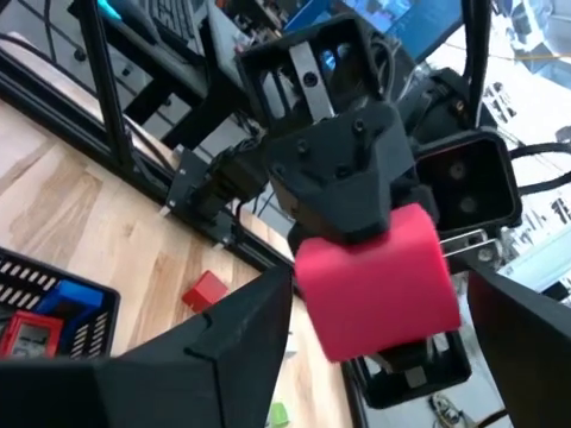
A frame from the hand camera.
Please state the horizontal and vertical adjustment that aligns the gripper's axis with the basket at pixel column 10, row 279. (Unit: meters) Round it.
0.29 meters to the left; 0.11 meters down.
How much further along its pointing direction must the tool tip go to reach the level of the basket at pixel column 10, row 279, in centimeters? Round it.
19 centimeters.
